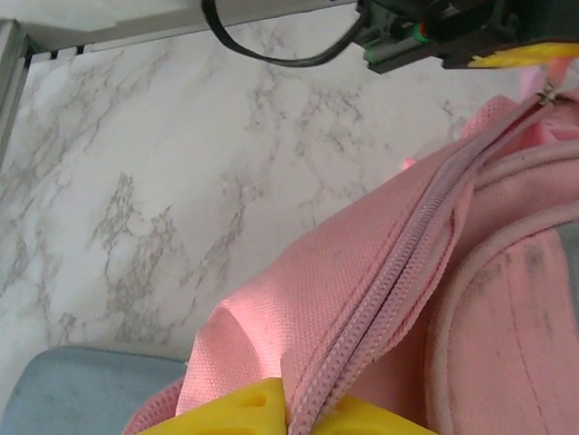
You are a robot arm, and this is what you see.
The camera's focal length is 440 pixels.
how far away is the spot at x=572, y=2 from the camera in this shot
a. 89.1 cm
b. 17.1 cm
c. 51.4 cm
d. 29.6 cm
b

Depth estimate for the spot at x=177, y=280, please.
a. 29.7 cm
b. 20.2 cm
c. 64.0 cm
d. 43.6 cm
a

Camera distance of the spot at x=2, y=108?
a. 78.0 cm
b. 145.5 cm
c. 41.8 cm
c

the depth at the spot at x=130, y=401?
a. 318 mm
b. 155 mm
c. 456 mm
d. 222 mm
d

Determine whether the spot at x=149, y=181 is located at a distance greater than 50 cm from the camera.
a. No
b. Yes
a

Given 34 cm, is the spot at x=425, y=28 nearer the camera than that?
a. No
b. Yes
b

